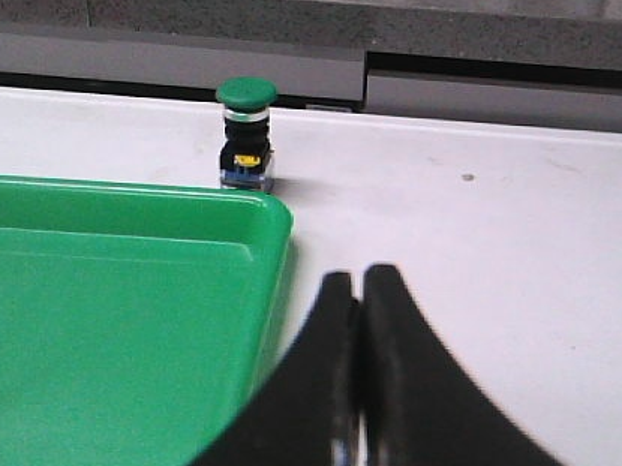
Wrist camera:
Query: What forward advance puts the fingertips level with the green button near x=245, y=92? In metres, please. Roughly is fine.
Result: 0.34 m from the fingertips.
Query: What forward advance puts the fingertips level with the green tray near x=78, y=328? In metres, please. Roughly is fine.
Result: 0.22 m from the fingertips.
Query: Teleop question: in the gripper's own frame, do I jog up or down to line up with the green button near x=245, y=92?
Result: It's down.
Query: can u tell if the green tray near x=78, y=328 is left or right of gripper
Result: I'm going with left.
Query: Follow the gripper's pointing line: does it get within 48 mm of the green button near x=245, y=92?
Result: No.
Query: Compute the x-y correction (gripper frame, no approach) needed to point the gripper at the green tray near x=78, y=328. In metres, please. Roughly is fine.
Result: Go 0.14 m left and 0.16 m down.
